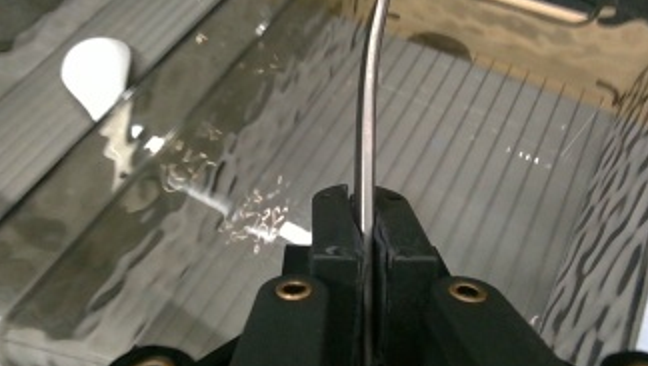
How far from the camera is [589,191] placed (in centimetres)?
21.2

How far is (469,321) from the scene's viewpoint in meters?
0.066

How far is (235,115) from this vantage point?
188 mm

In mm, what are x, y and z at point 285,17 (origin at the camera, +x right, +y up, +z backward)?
(-18, 75, -198)

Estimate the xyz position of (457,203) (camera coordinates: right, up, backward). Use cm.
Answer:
(6.5, -1.0, -21.5)

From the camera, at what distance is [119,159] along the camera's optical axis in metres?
0.152

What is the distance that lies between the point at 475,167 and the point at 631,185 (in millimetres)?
72

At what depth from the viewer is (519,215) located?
0.211 m

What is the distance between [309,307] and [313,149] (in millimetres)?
169

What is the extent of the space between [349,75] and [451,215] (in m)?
0.102

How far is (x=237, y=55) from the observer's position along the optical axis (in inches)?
7.15

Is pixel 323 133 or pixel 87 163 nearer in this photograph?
pixel 87 163

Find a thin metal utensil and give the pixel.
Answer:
(369,99)

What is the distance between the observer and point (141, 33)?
0.941 ft

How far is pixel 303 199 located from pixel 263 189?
22mm

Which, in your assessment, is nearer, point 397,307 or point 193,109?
point 397,307

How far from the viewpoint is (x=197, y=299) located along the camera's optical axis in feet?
0.648

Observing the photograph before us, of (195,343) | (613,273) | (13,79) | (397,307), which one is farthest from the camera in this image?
(13,79)
